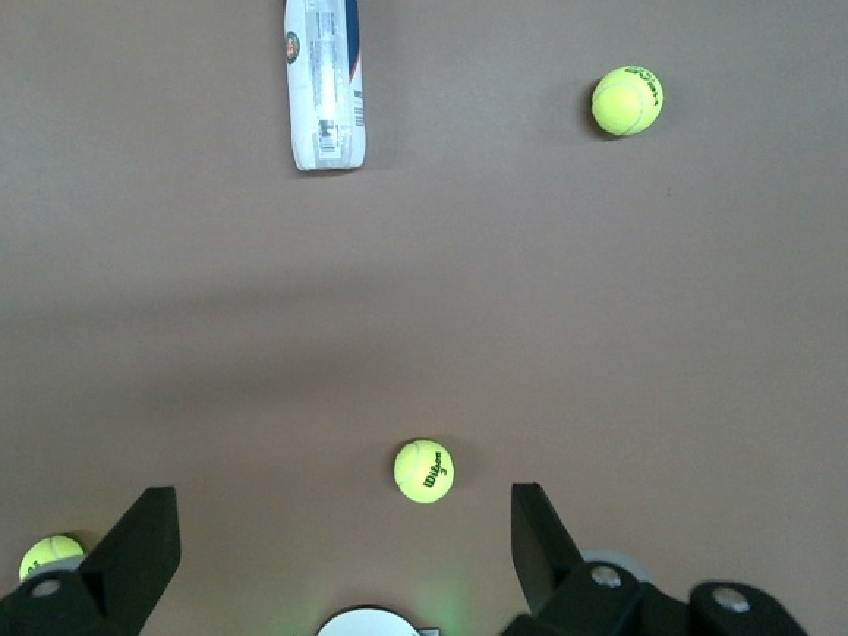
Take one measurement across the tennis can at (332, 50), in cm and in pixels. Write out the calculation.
True size ~ 7.1 cm
Edges: (286, 54), (359, 49)
Size in pixels = sqrt((359 - 286)**2 + (54 - 49)**2) = 73 px
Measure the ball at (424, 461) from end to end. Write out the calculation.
True size ~ 7.0 cm
Edges: (424, 438), (424, 503)
Size in pixels = 503 - 438 = 65 px
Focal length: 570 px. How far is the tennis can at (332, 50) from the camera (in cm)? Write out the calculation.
Depth = focal length * true size / size in pixels = 570 * 7.1 / 73 = 55.4 cm
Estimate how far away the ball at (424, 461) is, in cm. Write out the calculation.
Depth = focal length * true size / size in pixels = 570 * 7.0 / 65 = 61.4 cm
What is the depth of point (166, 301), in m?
0.65
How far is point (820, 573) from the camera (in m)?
0.70
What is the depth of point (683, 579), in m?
0.71
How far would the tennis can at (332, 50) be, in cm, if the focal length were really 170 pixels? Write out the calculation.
Depth = focal length * true size / size in pixels = 170 * 7.1 / 73 = 16.5 cm
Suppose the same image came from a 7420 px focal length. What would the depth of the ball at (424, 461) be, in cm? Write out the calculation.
Depth = focal length * true size / size in pixels = 7420 * 7.0 / 65 = 799.1 cm
